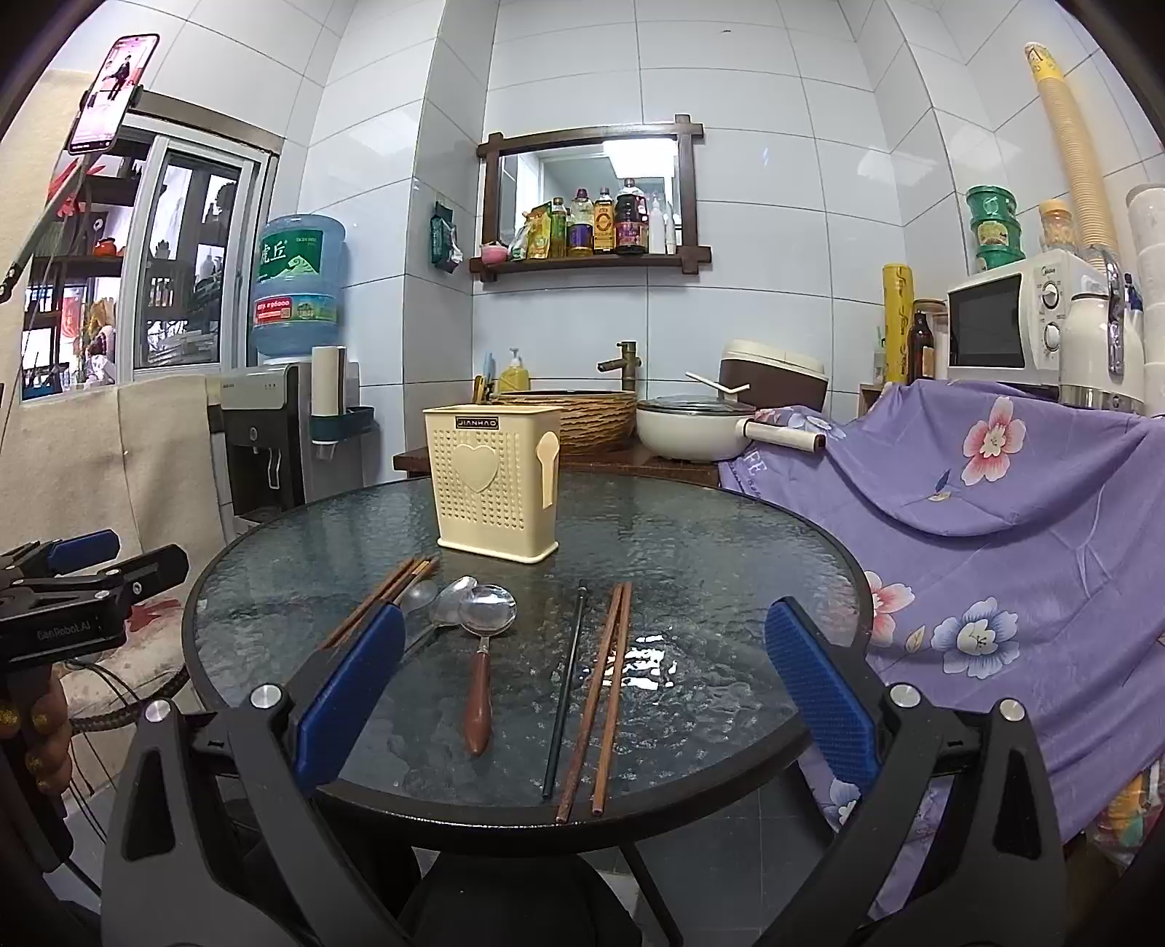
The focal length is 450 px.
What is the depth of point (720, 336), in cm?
129.6
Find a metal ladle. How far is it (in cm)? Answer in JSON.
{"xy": [487, 610], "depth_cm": 32.4}
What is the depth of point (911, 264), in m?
1.05
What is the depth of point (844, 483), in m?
0.75
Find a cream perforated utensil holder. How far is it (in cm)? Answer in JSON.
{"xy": [491, 455], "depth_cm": 44.4}
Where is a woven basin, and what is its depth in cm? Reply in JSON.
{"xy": [596, 419], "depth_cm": 103.7}
